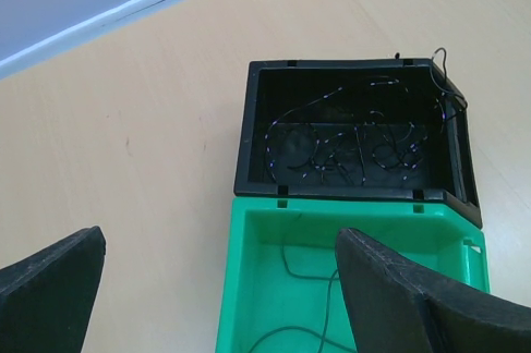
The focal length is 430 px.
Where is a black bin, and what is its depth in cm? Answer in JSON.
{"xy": [366, 129], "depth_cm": 39.1}
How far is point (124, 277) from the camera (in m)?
0.363
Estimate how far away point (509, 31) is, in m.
0.415
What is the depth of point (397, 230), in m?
0.299
